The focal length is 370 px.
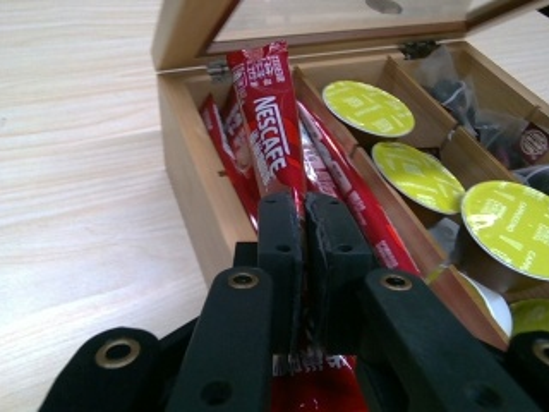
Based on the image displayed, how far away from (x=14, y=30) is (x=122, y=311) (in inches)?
11.80

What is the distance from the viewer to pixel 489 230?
0.157m

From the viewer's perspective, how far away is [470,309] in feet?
0.458

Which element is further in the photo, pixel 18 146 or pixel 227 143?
pixel 18 146

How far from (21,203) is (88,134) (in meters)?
0.069

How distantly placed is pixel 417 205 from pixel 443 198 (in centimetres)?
1.8

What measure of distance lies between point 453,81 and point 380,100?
6.5 centimetres

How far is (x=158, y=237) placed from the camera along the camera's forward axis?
22.0cm

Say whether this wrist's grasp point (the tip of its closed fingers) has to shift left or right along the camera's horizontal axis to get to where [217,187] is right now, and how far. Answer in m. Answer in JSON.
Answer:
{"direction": "left", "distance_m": 0.031}

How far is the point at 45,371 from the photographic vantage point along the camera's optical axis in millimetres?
168

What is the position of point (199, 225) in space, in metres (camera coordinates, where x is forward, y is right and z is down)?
(0.182, -0.037, 0.010)

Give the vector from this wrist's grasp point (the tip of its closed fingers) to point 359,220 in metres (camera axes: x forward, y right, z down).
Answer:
(0.048, 0.029, -0.001)

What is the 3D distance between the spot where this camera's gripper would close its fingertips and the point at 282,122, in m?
0.040

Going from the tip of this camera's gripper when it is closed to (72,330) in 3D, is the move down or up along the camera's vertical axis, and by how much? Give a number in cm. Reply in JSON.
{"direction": "down", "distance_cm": 5.4}

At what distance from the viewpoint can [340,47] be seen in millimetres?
232

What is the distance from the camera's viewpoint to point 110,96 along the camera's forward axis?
29.3 cm

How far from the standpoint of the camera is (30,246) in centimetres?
20.4

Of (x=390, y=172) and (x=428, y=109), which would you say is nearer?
(x=390, y=172)

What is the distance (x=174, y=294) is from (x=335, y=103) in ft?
0.441

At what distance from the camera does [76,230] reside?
21.5 centimetres

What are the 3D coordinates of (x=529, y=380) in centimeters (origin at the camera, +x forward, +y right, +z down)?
(4.7, 3.2, 2.2)

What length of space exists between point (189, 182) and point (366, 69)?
139mm

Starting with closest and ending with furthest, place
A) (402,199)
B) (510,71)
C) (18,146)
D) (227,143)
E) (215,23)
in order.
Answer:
1. (215,23)
2. (402,199)
3. (227,143)
4. (18,146)
5. (510,71)

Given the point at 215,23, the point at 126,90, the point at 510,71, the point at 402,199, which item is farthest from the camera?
the point at 510,71

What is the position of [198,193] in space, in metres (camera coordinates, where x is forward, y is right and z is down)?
(0.169, -0.035, -0.006)

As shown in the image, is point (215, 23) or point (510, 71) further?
point (510, 71)

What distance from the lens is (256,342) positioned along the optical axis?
0.174 ft
